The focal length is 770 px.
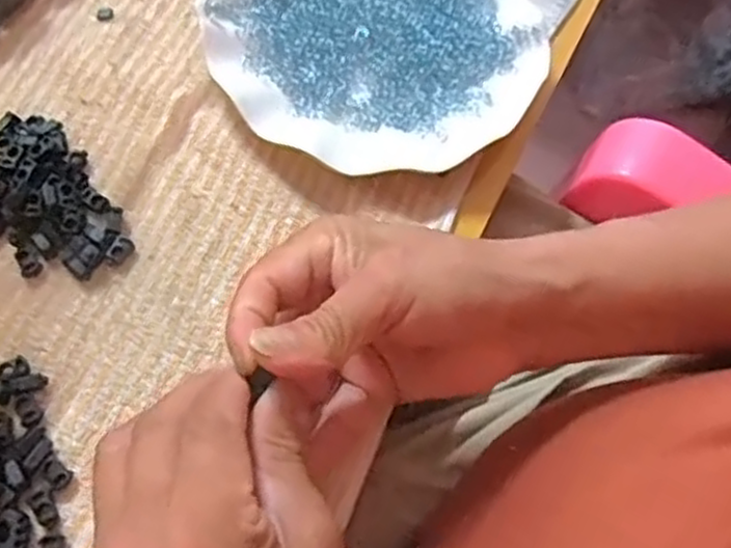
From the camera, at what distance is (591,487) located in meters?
0.318

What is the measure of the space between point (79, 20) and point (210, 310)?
196 millimetres

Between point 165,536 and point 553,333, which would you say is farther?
point 553,333

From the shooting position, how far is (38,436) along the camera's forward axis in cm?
33.2

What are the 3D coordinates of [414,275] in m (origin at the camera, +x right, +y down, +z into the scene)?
(0.017, 0.000, 0.288)

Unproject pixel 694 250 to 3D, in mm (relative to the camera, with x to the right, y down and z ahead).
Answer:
(139, -11, 344)

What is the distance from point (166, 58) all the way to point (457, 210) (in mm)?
183

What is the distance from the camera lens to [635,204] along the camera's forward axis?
0.441 m

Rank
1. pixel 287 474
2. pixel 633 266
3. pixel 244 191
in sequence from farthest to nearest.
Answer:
pixel 244 191, pixel 633 266, pixel 287 474

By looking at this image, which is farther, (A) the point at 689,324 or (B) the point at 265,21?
(B) the point at 265,21

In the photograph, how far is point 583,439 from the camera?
33.8 centimetres

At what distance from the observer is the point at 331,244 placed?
0.314 meters

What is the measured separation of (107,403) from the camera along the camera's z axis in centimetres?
34.4

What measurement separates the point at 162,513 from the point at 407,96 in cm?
25.8

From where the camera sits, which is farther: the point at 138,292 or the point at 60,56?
the point at 60,56

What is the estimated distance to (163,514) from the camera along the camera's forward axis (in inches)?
9.53

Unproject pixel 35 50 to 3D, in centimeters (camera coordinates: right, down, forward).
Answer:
(-18.5, -12.6, 40.9)

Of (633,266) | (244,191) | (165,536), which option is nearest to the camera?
(165,536)

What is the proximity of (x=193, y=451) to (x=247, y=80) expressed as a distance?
0.216 metres

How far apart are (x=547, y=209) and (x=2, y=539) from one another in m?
0.337

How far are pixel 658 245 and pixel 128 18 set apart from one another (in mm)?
305

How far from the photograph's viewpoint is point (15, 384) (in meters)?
0.336

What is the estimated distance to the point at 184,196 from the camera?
0.386 metres
